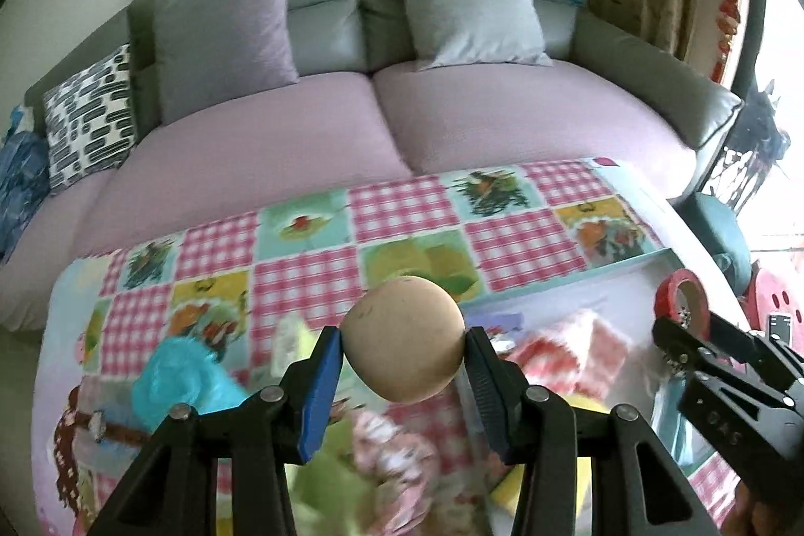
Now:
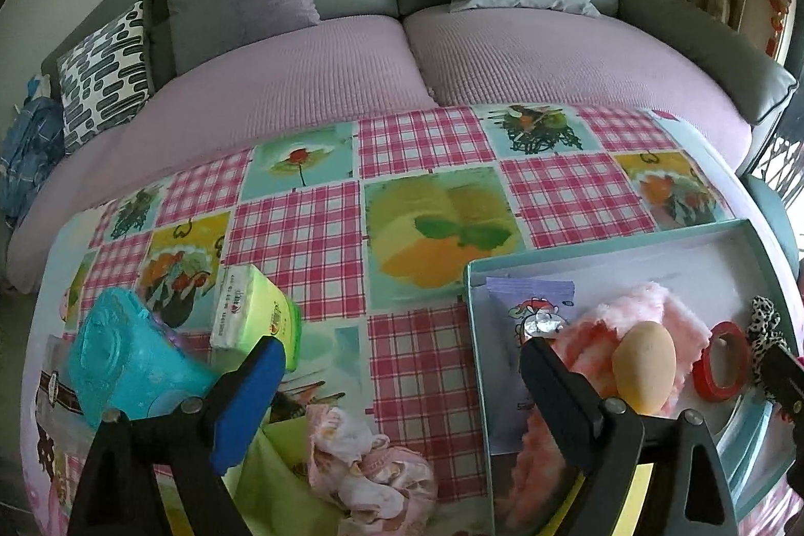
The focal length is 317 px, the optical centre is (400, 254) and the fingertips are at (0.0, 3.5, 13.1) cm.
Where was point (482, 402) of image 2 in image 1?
[462, 401]
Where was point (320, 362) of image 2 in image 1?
[344, 385]
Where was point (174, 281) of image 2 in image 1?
[204, 329]
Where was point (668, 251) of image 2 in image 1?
[598, 283]
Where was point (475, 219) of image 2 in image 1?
[447, 272]
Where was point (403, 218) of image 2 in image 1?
[394, 274]
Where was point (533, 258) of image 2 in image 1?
[491, 299]
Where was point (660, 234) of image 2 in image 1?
[591, 271]
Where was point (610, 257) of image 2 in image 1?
[550, 292]
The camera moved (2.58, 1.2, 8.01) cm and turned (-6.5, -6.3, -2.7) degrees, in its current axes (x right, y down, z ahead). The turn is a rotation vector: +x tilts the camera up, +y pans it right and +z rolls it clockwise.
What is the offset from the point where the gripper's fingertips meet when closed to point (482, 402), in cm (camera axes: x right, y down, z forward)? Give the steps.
In image 1: (462, 401)
Lens distortion: too large to triangulate
Depth ≈ 13.7 cm
Right of the camera ≈ 3.9 cm
Down from the camera ≈ 7.1 cm
Offset = (right, down, depth) - fingertips = (3.9, 7.1, 13.7) - (0.0, 3.5, 13.1) = (3.9, 3.6, 0.6) cm
Is that point where the fingertips would close? no
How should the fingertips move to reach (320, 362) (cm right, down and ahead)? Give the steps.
In image 1: (344, 385)
Lens distortion: small
Without the rotation = (344, 385) rotated by (6.5, 6.3, 2.7) degrees = (376, 341)
Shift in x = 376 - 320 = 56 px
Pixels from centre = 376 - 400 = -24 px
Depth = (focal length * move right - pixels from centre * move ahead) / shift = (317 * 2.58 - (-24) * 8.01) / 56 = (817.86 - (-192.24)) / 56 = 1010.1 / 56 = 18.0 cm
Right of the camera ≈ -4.9 cm
Down from the camera ≈ 6.6 cm
Offset = (right, down, depth) - fingertips = (-4.9, 6.6, 18.0) - (0.0, 3.5, 13.1) = (-4.9, 3.1, 4.9) cm
Is that point where the fingertips would close? no
